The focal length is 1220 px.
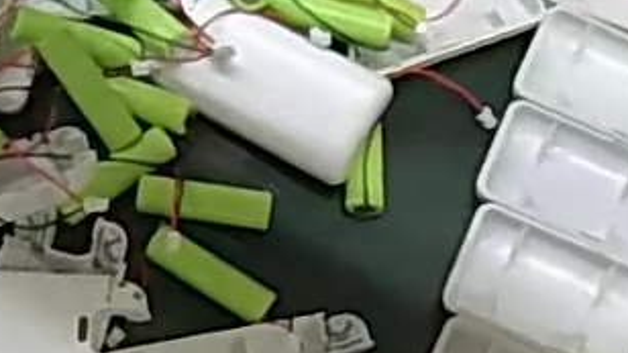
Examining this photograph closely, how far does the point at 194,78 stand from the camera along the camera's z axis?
0.461 metres

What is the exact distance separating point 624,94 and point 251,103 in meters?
0.152

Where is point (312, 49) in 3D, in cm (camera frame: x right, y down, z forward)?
(0.0, -4.7, 45.6)

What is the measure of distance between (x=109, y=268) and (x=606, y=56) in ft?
0.713

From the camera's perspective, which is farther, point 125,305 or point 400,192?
point 400,192

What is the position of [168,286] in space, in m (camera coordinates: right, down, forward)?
(-0.053, 0.040, 0.437)

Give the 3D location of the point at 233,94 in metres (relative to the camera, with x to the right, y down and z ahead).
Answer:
(-0.030, -0.031, 0.459)

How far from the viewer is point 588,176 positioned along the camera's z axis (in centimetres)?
47.7

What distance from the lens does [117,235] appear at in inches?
17.22

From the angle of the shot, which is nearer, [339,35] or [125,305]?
[125,305]

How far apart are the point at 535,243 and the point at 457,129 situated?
56 millimetres

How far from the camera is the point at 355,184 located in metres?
0.455

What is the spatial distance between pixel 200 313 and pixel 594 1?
209mm

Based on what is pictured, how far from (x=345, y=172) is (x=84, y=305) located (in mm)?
109

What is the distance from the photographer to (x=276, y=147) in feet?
1.506

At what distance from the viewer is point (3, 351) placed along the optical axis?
406mm

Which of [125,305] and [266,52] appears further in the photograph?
[266,52]

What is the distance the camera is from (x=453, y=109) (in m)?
0.486

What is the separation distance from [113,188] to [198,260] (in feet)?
0.136

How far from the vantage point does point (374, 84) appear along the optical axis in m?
0.453

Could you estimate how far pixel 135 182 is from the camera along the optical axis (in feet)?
1.468
